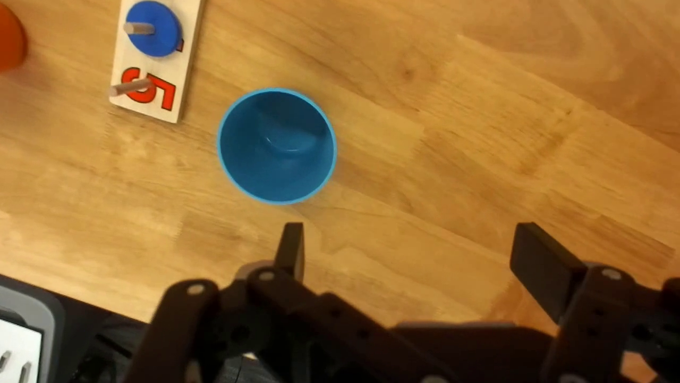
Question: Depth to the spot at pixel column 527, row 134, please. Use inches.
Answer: 13.3 in

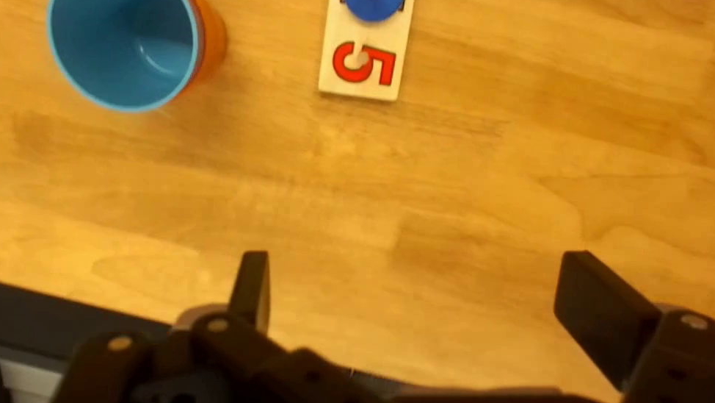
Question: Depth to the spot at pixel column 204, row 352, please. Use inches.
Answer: 4.2 in

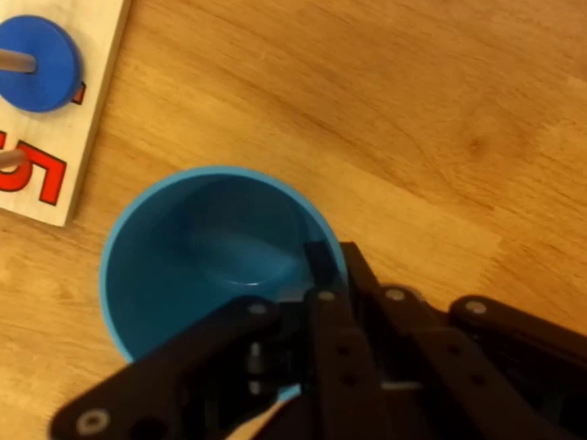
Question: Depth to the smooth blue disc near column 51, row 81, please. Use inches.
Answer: 7.7 in

